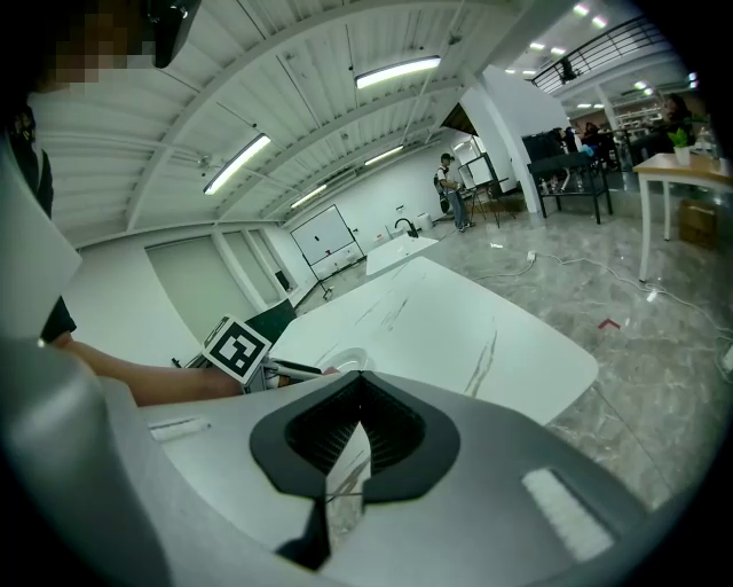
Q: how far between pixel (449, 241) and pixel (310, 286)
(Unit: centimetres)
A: 415.6 centimetres
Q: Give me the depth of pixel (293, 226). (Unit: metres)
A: 5.133 metres
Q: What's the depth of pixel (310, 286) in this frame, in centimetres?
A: 538.8 centimetres
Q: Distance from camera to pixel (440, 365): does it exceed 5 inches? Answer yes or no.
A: yes
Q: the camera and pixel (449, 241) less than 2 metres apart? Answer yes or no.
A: no
